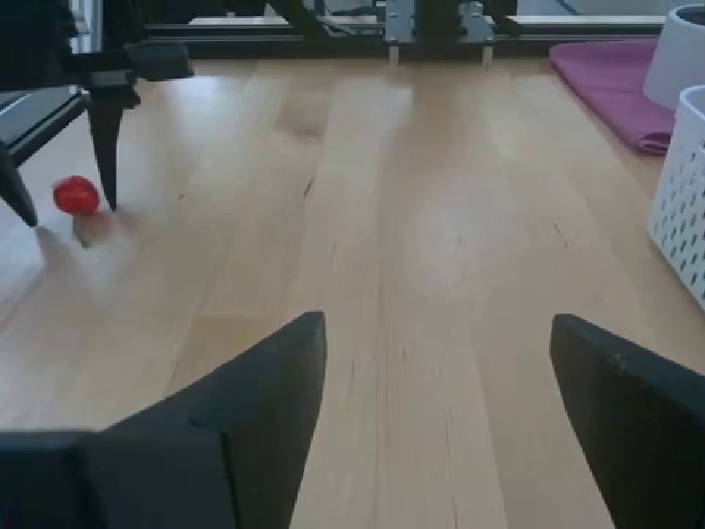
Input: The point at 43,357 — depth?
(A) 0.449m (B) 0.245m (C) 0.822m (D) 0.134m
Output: B
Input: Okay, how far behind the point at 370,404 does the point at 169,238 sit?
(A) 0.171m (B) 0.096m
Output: B
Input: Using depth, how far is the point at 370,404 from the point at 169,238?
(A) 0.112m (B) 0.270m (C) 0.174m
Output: C
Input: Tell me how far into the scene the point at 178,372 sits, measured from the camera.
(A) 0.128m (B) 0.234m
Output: B
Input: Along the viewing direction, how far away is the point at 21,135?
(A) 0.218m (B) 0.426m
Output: B
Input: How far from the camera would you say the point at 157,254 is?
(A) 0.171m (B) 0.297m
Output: B
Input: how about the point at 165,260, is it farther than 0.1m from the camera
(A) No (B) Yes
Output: B
